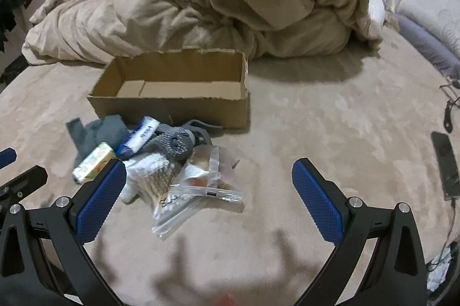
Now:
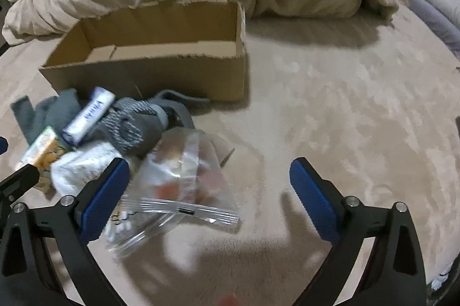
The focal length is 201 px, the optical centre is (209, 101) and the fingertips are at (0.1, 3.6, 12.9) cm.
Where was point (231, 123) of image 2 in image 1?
[237, 142]
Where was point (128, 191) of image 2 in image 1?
[173, 183]
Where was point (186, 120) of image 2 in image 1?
[208, 140]
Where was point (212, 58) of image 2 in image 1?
[226, 100]
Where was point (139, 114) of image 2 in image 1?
[181, 135]
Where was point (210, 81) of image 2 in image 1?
[223, 114]
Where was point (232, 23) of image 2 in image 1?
[238, 68]
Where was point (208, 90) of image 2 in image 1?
[221, 120]
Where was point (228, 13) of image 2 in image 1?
[235, 60]
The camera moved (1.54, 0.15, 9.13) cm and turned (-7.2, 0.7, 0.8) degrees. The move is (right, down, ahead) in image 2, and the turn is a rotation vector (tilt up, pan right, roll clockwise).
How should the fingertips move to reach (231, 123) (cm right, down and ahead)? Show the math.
Match in image 1: (237, 142)
Lens distortion: small
Without the rotation = (237, 142) rotated by (7.2, -0.7, -0.8) degrees = (234, 116)
Parallax in y = 116 - 123 = -7 px, too small to triangulate
Estimated depth ≈ 19.9 cm
Right of the camera = (x - centre x) · depth / focal length = (231 - 209) · 19.9 / 201 = 2.2 cm
Down from the camera = (y - centre y) · depth / focal length = (123 - 101) · 19.9 / 201 = 2.2 cm
Offset = (right, down, depth) - fingertips = (2.2, 2.2, 19.9) - (0.1, 3.6, 12.9) = (2.1, -1.4, 7.0) cm
Between the fingers? no
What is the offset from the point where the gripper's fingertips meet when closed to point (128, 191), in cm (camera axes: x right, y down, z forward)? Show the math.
Match in image 1: (173, 183)
Lens distortion: too large to triangulate
Estimated depth ≈ 12.2 cm
Right of the camera ≈ -5.7 cm
Down from the camera ≈ 6.3 cm
Offset = (right, down, depth) - fingertips = (-5.7, 6.3, 12.2) - (0.1, 3.6, 12.9) = (-5.8, 2.7, -0.7) cm
Between the fingers? no
